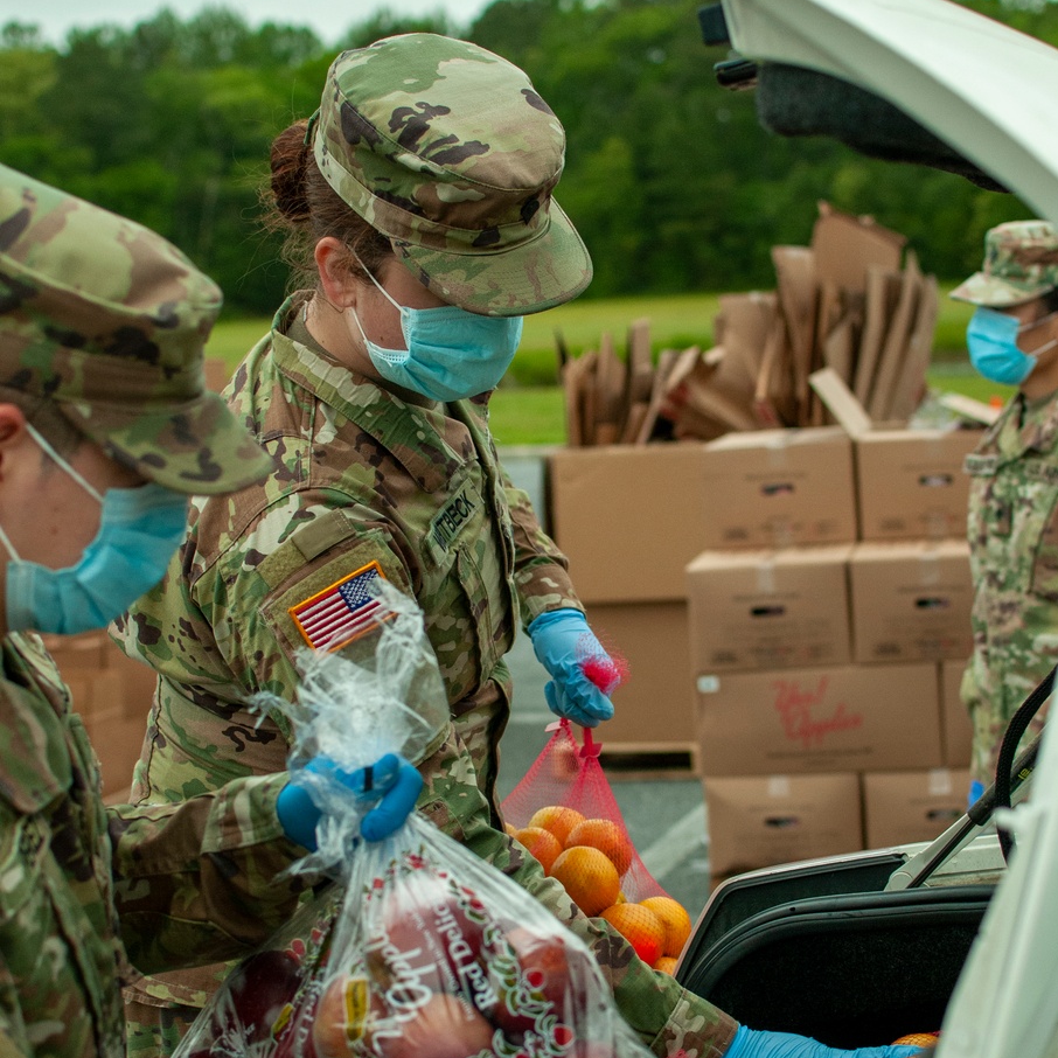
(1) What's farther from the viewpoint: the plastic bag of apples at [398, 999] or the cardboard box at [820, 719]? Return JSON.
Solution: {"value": "cardboard box"}
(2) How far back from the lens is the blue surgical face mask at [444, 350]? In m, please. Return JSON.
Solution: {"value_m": 1.92}
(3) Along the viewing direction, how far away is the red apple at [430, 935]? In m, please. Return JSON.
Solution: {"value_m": 1.52}
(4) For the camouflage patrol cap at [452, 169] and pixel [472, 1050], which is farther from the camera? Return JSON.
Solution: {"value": "camouflage patrol cap at [452, 169]"}
